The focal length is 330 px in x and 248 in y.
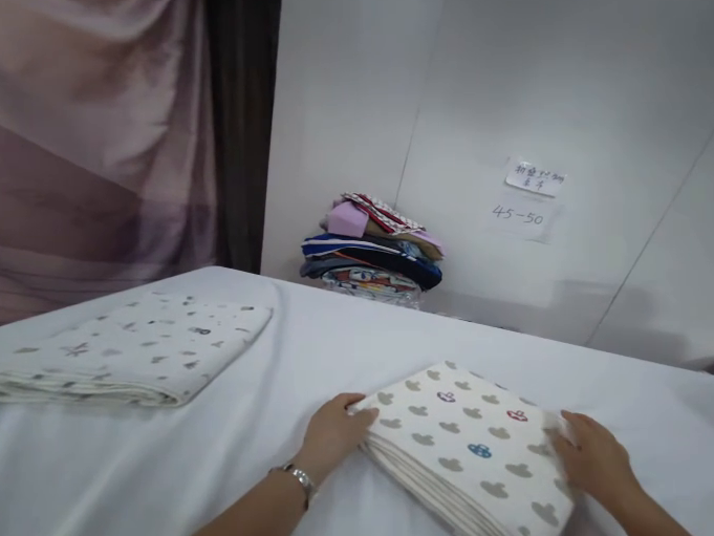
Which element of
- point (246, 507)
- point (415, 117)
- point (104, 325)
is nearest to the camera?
point (246, 507)

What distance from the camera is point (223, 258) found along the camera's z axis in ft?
6.11

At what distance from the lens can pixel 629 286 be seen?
1.17 metres

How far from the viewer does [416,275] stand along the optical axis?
1059 mm

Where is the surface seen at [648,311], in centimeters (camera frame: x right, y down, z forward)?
(129.6, 25.8, 120.8)

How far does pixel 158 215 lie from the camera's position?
4.689 ft

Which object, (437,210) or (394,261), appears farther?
(437,210)

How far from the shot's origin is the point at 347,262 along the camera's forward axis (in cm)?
105.6

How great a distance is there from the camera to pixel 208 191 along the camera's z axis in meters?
1.72

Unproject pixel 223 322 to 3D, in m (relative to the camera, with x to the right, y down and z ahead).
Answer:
(-0.242, 0.138, 0.679)

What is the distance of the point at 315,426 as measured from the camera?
40.0 centimetres

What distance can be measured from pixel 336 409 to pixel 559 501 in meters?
0.29

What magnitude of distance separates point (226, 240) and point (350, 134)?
39.40 inches

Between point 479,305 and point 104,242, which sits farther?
point 479,305

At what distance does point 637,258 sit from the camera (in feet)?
3.68

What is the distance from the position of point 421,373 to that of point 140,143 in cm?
133.2

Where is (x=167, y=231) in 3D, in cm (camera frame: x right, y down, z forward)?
(-70.6, -18.3, 146.5)

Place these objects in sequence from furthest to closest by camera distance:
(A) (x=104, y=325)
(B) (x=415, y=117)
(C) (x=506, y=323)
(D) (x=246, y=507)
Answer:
(C) (x=506, y=323) > (B) (x=415, y=117) > (A) (x=104, y=325) > (D) (x=246, y=507)

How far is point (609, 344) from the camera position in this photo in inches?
51.97

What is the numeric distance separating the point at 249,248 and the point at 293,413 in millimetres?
1434

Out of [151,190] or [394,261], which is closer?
[394,261]

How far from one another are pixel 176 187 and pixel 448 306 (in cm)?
125.7

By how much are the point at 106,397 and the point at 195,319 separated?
0.685 feet
